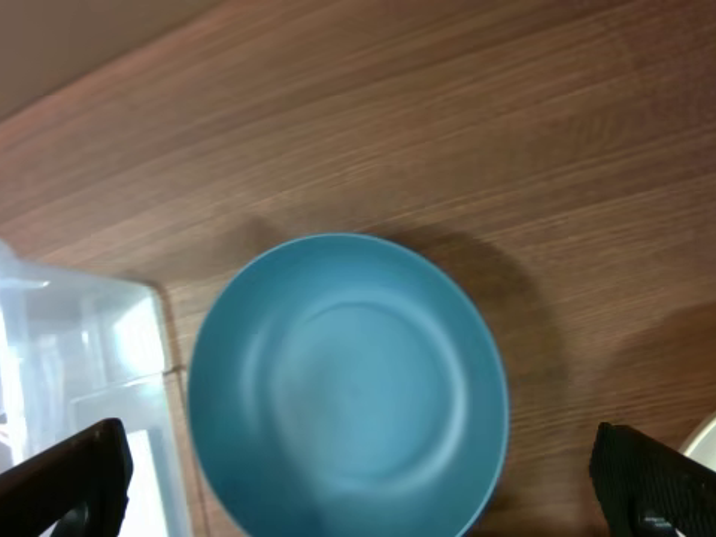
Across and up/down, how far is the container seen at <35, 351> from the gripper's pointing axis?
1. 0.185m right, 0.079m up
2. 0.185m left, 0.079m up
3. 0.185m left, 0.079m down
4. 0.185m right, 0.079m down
3
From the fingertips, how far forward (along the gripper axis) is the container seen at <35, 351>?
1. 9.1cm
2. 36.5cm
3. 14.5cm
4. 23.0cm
3
